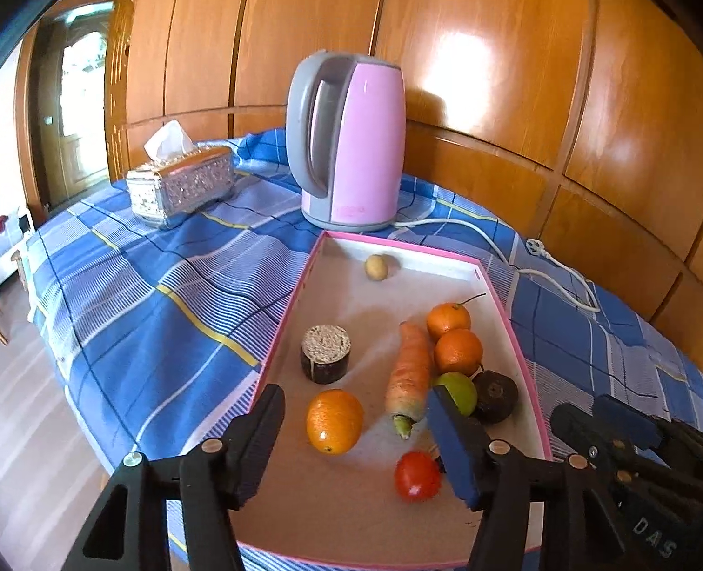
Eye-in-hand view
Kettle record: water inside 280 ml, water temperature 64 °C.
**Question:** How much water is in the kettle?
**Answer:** The kettle has 280 ml of water in it.

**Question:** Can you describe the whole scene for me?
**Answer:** A table covered with a checked cloth holds a shallow tray of fruit and vegetables, with an electric kettle and a tissue box behind it. Dark gripper fingers reach in from the bottom of the view. Wood paneling lines the wall at the back, and a doorway is visible on the left.

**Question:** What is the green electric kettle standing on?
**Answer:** The kettle is pink and grey, not green, and it stands on the cloth-covered table.

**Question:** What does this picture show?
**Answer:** It shows a robot gripper over a tray of produce on a table, with a kettle behind it.

**Question:** What's the z-distance of pixel (193, 312) from the camera?
**Answer:** approx. 224 millimeters

